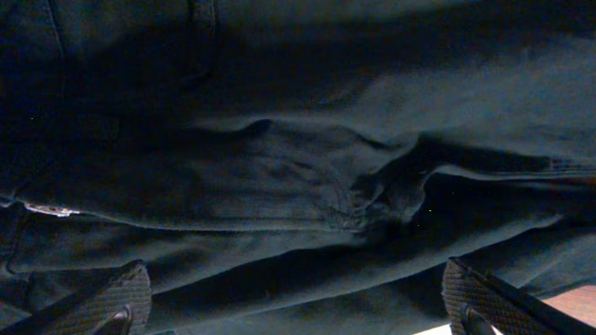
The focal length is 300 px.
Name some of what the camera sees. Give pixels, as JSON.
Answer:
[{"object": "dark seat fabric", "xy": [298, 167]}]

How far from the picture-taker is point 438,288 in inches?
8.38

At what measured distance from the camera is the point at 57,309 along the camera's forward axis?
0.208ft

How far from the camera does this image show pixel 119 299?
3.09 inches

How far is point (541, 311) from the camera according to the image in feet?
0.203
